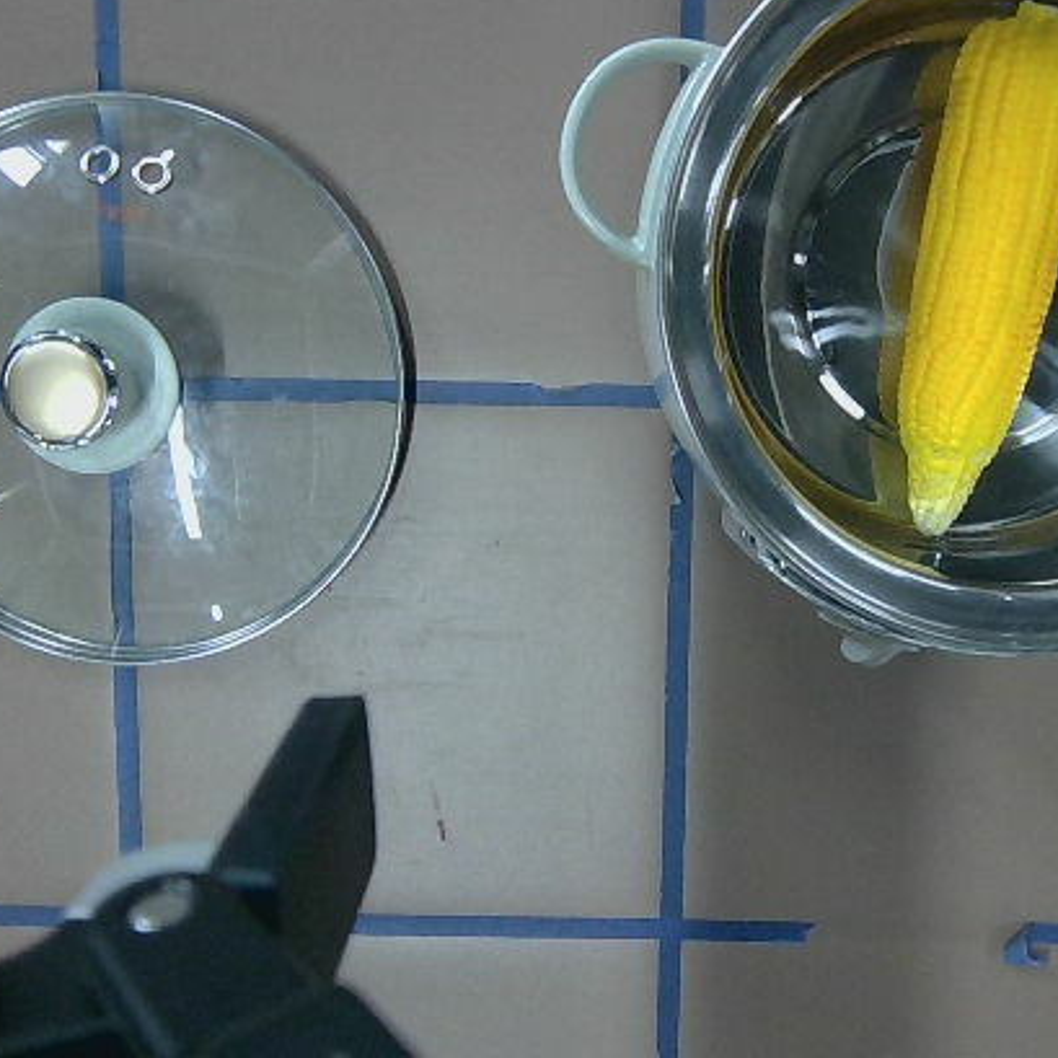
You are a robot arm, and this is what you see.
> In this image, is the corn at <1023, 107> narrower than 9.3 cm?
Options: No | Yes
Yes
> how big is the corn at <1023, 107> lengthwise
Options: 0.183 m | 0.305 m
0.183 m
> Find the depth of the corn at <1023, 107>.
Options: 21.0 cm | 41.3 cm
41.3 cm
